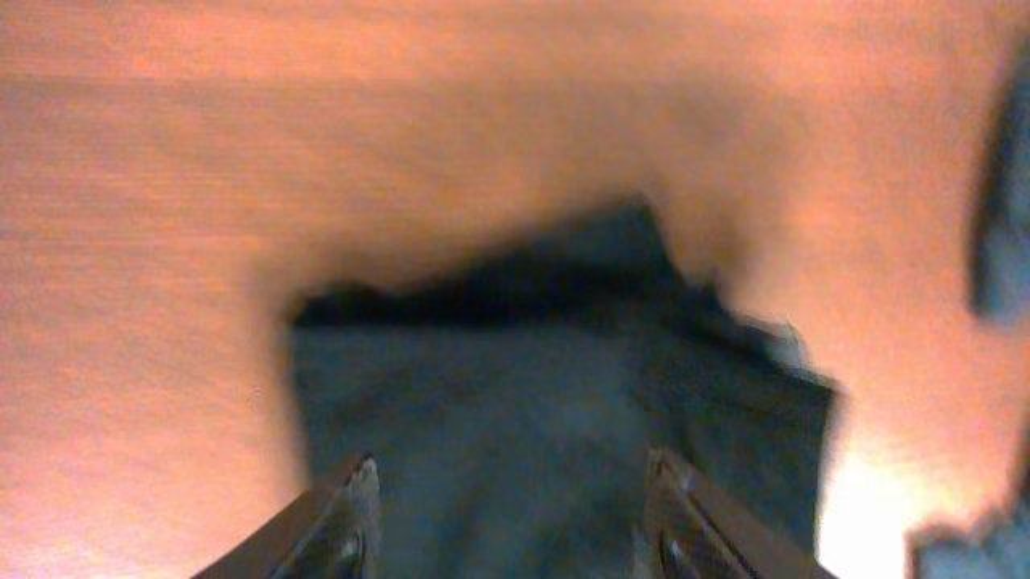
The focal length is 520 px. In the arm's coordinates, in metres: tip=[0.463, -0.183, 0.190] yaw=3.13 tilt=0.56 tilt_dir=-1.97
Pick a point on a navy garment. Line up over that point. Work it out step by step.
Navy garment: at (509, 378)
Spot straight below the gripper: (431, 372)
Offset right in the picture ≈ 0.044 m
Offset up in the picture ≈ -0.003 m
Picture right, in the arm's axes = (cos(yaw), sin(yaw)) = (cos(3.13), sin(3.13)) = (-1.000, 0.012)
Picture up, in the arm's axes = (-sin(yaw), cos(yaw)) = (-0.012, -1.000)
Move = offset right · picture right + offset up · picture up = 0.044 · (-1.000, 0.012) + (-0.003) · (-0.012, -1.000) = (-0.044, 0.004) m
Target = tip + move = (0.463, -0.183) + (-0.044, 0.004) = (0.419, -0.179) m
Length of the move = √((-0.044)² + 0.004²) = 0.044 m
Lined up before the move (within 0.02 m)? 0.044 ≥ 0.02, so no
